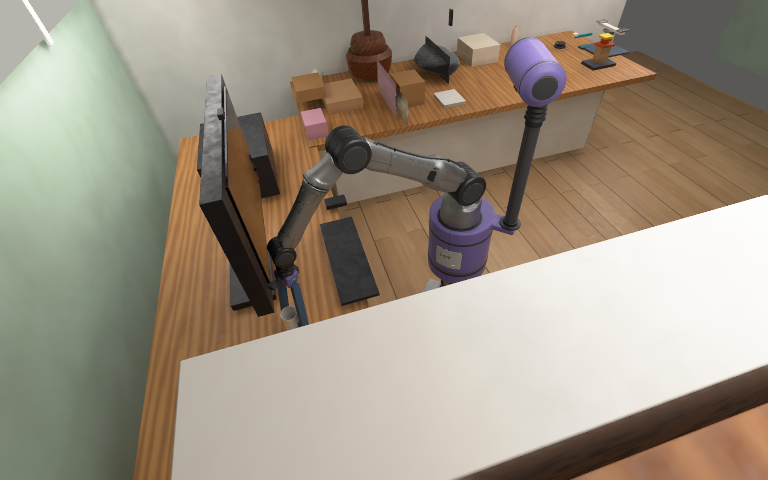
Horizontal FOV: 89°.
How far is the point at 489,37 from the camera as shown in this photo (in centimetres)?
351.4

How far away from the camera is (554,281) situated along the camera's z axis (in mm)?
337

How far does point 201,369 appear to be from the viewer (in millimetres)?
300

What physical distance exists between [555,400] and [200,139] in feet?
8.106

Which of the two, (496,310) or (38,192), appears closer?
(496,310)

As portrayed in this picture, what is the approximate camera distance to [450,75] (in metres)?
3.359

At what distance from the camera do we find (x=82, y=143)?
2164mm

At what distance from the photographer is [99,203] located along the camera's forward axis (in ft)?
7.155

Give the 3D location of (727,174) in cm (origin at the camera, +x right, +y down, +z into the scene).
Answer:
(300.6, -57.3, 340.9)

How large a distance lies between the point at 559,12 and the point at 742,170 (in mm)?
2193

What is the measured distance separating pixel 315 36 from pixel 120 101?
159.0cm

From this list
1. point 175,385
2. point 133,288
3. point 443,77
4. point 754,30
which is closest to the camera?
point 175,385

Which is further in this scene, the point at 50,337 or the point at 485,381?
the point at 50,337

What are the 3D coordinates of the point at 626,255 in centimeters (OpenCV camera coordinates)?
(21.9, 1.4, 35.2)

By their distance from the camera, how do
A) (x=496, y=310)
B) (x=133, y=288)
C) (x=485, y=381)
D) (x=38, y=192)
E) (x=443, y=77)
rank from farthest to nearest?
(x=443, y=77), (x=133, y=288), (x=38, y=192), (x=496, y=310), (x=485, y=381)

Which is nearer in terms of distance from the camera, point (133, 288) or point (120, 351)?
point (120, 351)

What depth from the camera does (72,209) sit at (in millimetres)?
1921

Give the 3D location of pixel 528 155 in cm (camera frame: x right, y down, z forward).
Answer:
(52.0, -30.4, 140.3)

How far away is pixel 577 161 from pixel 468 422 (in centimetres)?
393.5

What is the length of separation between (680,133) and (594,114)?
3.773ft

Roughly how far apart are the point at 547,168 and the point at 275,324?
2948mm

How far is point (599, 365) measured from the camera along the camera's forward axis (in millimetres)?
283

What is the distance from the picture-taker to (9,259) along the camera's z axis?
145.9 cm
